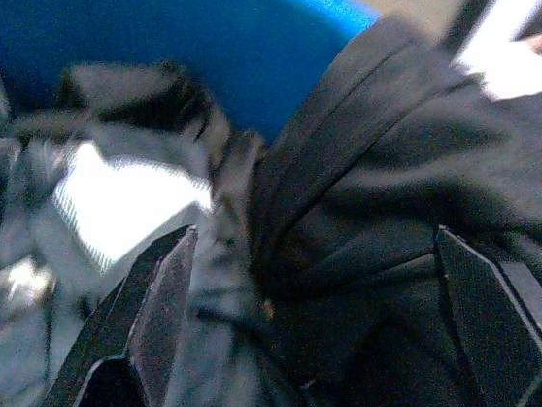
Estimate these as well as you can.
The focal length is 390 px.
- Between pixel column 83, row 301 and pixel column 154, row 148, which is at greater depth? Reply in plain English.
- Pixel column 154, row 148, by depth.
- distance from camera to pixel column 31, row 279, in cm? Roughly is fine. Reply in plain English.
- The camera is 17 cm from pixel column 31, row 279.
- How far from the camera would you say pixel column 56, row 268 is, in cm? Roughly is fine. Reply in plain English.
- Depth: 17 cm.
